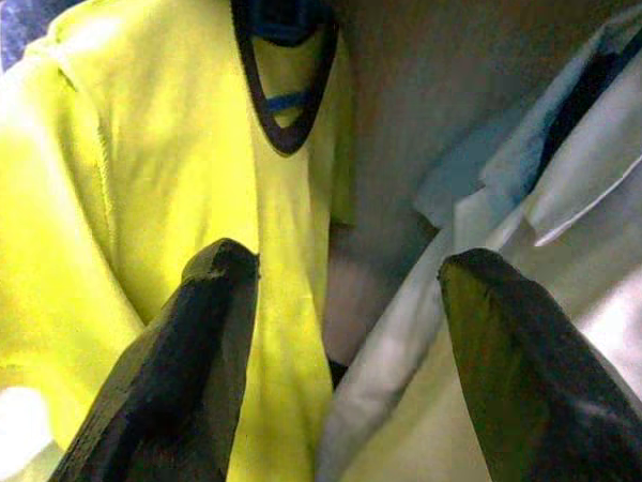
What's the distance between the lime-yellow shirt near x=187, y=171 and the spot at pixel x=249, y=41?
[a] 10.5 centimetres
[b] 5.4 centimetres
[a] 10.5 centimetres
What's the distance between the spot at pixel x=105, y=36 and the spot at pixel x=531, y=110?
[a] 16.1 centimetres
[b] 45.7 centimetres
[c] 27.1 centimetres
[c] 27.1 centimetres
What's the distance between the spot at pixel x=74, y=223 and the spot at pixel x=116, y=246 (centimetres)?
2.1 centimetres
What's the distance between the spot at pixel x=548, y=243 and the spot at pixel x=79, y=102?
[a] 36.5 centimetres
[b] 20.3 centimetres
[b] 20.3 centimetres
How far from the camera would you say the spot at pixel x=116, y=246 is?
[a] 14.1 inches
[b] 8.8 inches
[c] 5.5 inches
[c] 5.5 inches
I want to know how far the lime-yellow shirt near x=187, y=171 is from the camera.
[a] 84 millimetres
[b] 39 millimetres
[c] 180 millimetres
[c] 180 millimetres
